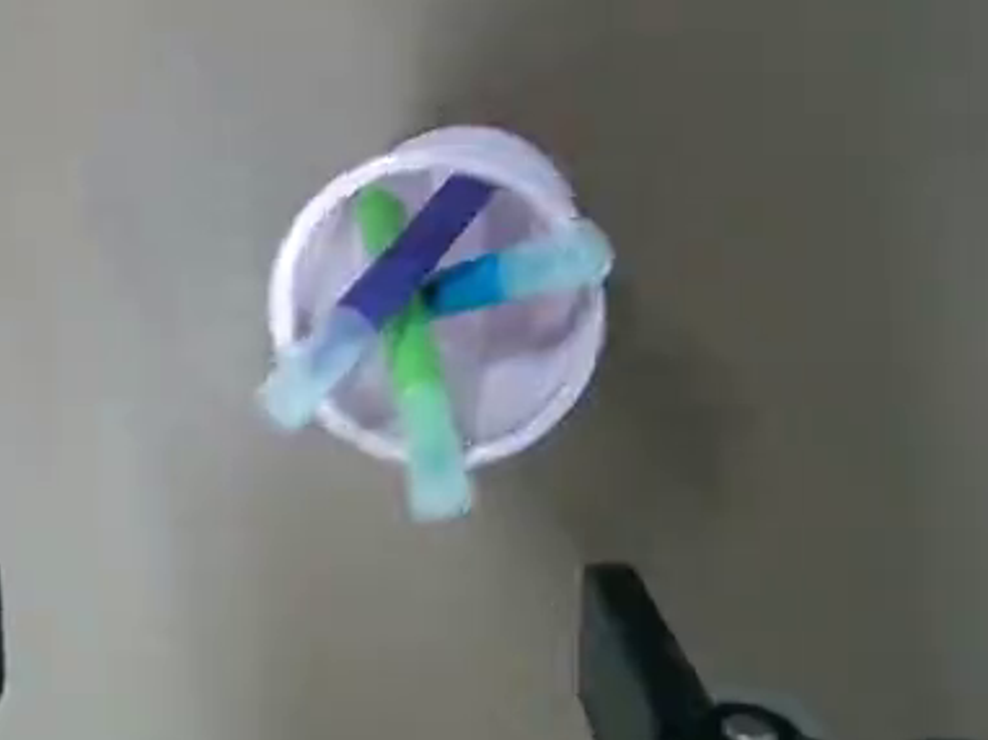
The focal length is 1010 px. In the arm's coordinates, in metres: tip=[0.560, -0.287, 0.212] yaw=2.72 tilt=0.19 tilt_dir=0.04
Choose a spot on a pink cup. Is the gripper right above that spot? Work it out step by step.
Pink cup: at (311, 239)
Spot straight below the gripper: (416, 319)
Error right in the picture ≈ -0.028 m
Error up in the picture ≈ 0.027 m
Picture right, in the arm's axes = (cos(yaw), sin(yaw)) = (cos(2.72), sin(2.72)) = (-0.912, 0.409)
Picture up, in the arm's axes = (-sin(yaw), cos(yaw)) = (-0.409, -0.912)
Move = error right * picture right + error up * picture up = -0.028 * (-0.912, 0.409) + 0.027 * (-0.409, -0.912) = (0.014, -0.036) m
New position = tip + move = (0.560, -0.287) + (0.014, -0.036) = (0.574, -0.323) m
Length of the move = sqrt(0.014^2 + (-0.036)^2) = 0.039 m
Lined up (within 0.02 m)? 0.039 >= 0.02, so no
